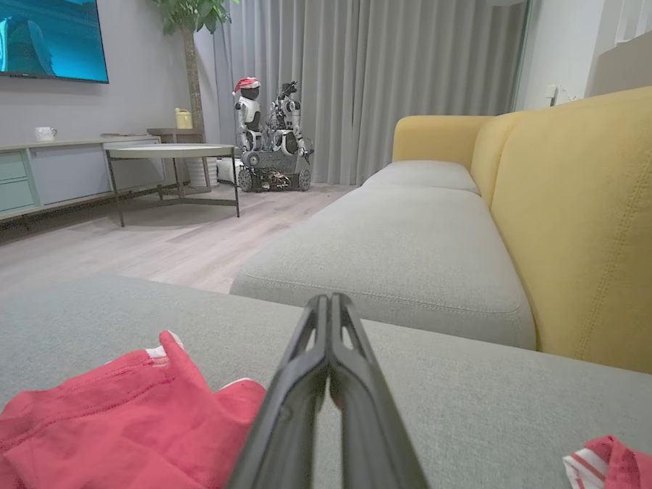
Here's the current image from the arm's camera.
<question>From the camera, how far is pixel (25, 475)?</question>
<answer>Around 178 mm.</answer>
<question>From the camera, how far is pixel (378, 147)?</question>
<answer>Around 3763 mm.</answer>
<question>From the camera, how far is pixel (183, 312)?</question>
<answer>Around 455 mm.</answer>
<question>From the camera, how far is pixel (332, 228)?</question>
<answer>Around 889 mm.</answer>
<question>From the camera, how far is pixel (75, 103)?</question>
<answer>Around 2495 mm.</answer>
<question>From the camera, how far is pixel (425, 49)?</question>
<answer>Around 3411 mm.</answer>
